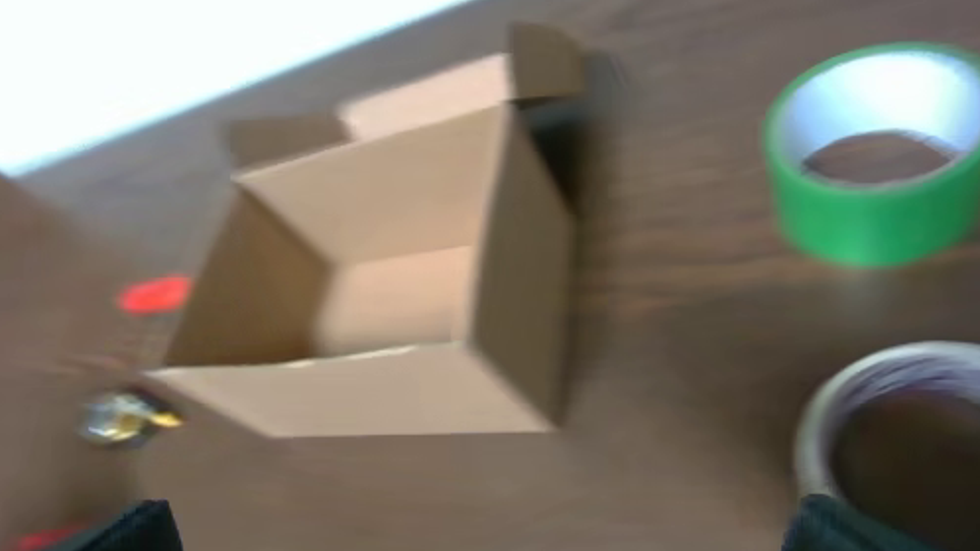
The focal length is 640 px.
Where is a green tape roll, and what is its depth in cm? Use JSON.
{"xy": [925, 91], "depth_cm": 29.4}
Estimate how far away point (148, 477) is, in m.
0.437
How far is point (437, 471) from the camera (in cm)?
33.7
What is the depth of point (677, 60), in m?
0.409
